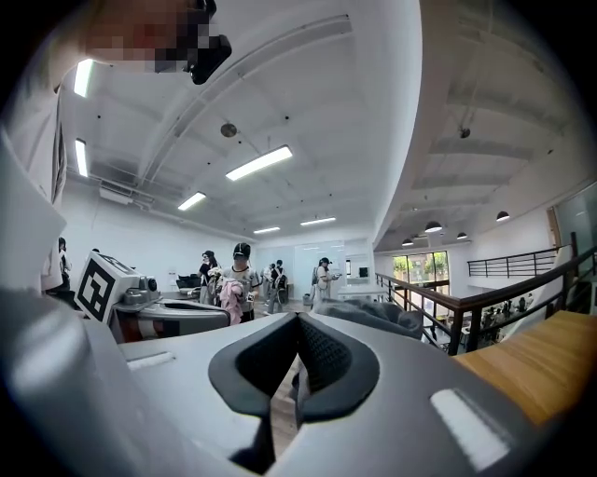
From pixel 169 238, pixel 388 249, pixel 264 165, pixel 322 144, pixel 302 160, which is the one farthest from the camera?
pixel 388 249

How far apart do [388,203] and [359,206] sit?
342.1 centimetres

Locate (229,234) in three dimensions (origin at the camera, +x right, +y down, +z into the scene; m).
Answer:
(-2.745, -0.281, 5.208)

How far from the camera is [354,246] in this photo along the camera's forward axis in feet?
18.708

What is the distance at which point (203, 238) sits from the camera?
14.999 ft

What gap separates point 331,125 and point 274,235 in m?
4.931

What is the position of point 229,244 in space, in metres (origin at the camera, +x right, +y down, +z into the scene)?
(-2.919, 0.129, 5.459)

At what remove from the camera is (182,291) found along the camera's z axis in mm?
2199

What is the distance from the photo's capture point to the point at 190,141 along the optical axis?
6.487 ft

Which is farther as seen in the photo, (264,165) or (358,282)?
(358,282)

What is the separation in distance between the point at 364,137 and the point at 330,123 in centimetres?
75.2

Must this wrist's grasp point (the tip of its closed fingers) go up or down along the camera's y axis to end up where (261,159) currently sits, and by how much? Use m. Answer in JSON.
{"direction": "up", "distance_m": 1.236}

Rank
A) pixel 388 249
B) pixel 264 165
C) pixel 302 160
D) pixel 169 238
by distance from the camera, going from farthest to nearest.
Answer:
pixel 388 249 > pixel 169 238 > pixel 302 160 > pixel 264 165

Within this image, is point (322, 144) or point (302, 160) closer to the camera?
point (322, 144)

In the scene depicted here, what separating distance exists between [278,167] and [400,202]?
2.696 meters

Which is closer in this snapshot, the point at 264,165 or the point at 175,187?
the point at 264,165

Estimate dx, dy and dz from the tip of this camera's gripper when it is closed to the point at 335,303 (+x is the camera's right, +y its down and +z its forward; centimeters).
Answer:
(9.2, 9.5, 21.0)

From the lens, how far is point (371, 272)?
16.540 feet

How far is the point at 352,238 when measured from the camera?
212.61 inches

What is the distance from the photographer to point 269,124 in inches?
78.34

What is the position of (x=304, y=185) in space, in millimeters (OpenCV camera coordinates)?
(139, -1627, 3954)

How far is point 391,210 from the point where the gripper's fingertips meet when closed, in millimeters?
2565

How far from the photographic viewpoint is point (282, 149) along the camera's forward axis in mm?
1692

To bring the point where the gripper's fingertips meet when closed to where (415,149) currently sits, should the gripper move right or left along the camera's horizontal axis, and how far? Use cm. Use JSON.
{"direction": "right", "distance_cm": 97.7}

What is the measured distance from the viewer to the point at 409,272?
5.642m

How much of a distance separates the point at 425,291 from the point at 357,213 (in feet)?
15.162

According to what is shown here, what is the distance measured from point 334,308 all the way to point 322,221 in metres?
4.543
